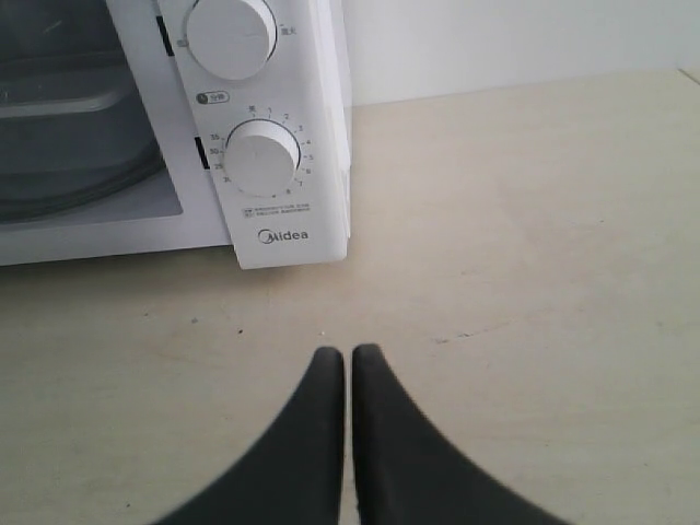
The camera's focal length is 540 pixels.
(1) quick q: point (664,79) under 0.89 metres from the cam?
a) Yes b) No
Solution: a) Yes
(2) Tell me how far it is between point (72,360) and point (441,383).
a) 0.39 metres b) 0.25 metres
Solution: b) 0.25 metres
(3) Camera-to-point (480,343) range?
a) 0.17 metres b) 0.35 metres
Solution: b) 0.35 metres
